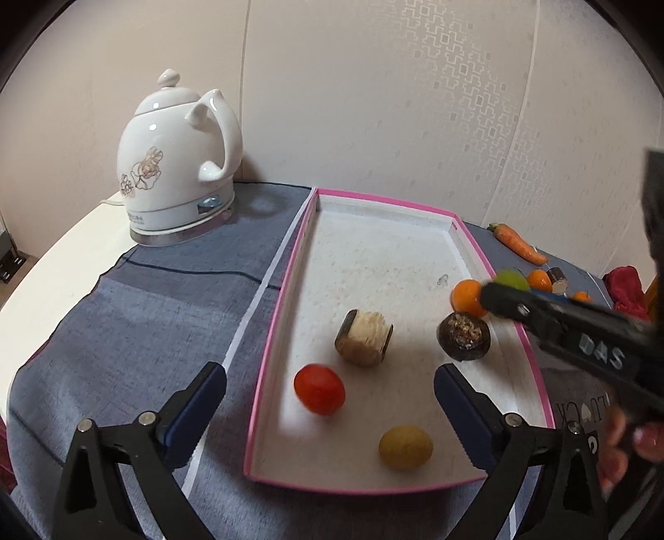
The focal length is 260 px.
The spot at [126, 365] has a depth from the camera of 136 mm.
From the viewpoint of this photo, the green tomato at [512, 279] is 134 mm away.
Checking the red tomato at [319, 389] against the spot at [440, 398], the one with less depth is the spot at [440, 398].
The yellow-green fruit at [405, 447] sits 109 mm from the camera.
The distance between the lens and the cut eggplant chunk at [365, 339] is 149 mm.
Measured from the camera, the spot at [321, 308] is 198 mm away.
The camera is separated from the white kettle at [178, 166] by 197 mm.
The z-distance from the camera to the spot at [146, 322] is 164 mm.
